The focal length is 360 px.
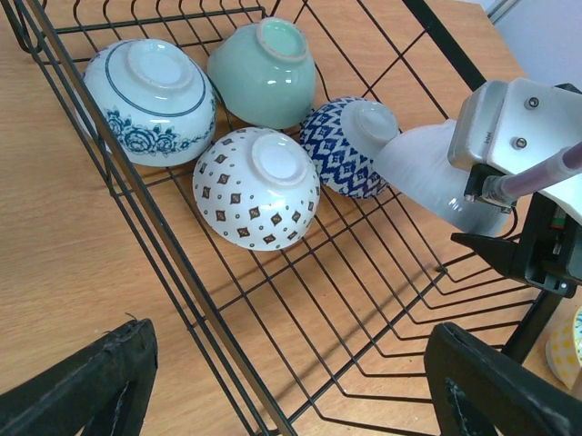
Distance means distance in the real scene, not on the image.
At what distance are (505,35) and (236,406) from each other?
0.91m

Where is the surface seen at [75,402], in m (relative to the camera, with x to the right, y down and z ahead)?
(-0.037, 0.033, 0.062)

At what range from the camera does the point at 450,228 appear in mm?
449

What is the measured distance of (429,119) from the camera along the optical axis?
52.3 centimetres

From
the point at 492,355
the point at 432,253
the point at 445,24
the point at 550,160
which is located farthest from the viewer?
the point at 445,24

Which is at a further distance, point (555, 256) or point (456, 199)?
point (456, 199)

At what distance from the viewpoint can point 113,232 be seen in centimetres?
28.7

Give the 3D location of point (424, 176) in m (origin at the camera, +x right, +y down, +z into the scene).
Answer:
(0.098, -0.028, 0.255)

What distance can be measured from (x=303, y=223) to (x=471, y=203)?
0.414 ft

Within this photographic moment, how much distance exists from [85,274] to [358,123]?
26.2 cm

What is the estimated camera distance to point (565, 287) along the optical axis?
0.631 ft

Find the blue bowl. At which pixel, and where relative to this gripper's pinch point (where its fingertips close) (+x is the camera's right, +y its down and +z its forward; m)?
(341, 149), offset (0.049, -0.096, 0.238)

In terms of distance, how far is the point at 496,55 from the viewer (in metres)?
0.70

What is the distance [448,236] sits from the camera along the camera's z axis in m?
0.44

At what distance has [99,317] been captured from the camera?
26.0 cm

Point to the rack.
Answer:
(136, 195)

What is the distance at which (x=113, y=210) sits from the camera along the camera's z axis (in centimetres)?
29.4

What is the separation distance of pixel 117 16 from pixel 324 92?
244 millimetres

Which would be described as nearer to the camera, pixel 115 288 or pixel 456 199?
pixel 456 199
